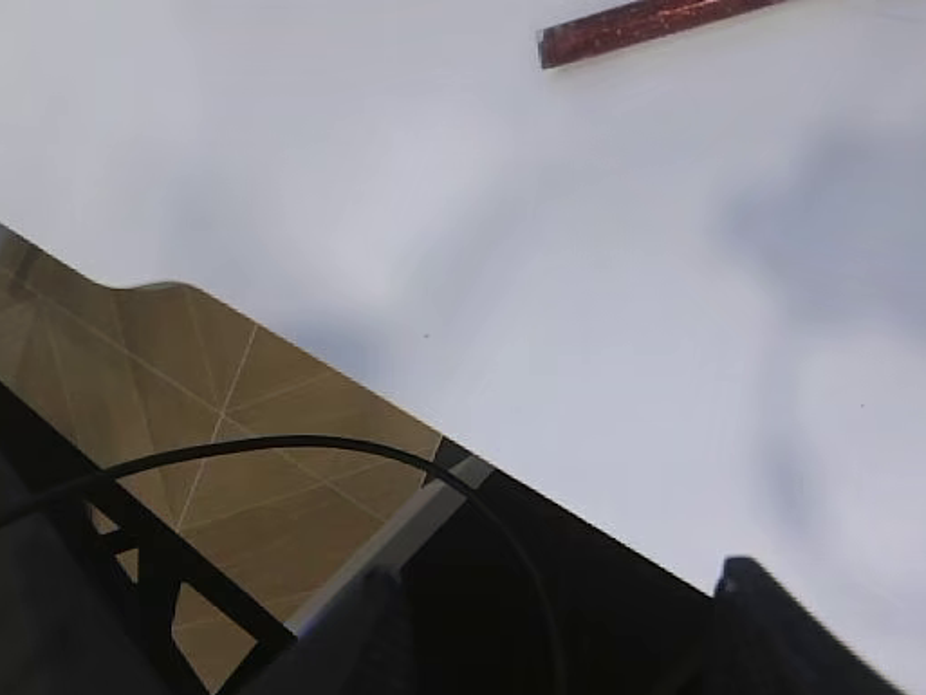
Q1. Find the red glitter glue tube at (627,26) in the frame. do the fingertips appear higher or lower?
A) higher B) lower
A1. B) lower

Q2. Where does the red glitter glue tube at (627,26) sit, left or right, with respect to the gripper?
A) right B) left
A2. A) right

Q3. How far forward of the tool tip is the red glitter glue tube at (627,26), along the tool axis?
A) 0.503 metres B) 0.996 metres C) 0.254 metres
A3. C) 0.254 metres

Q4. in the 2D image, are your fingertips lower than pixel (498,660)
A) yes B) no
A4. B) no

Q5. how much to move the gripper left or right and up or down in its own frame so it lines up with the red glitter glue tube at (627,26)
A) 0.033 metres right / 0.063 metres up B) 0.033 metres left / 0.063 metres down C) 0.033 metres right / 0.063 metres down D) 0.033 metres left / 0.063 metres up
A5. A) 0.033 metres right / 0.063 metres up

